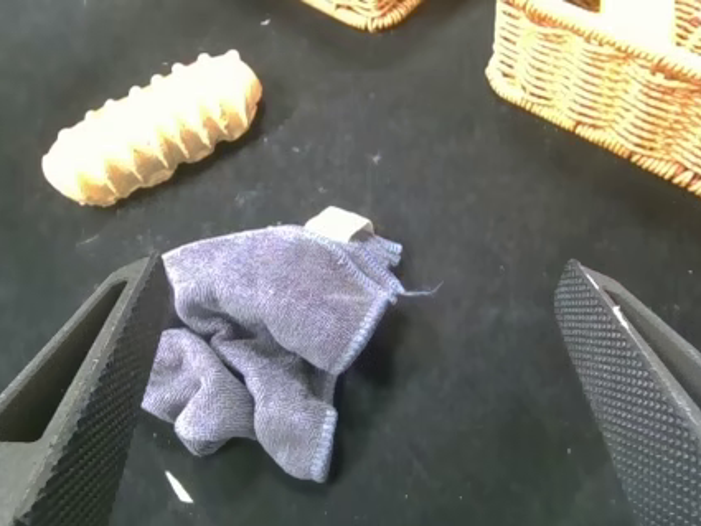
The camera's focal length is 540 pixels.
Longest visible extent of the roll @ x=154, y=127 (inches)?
roughly 5.7 in

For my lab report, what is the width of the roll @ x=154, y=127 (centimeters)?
roughly 6.0 cm

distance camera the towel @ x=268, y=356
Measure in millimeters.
roughly 244 mm

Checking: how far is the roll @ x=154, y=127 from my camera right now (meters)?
roughly 0.324 m

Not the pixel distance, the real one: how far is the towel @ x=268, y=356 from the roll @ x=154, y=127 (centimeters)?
roughly 17.2 cm

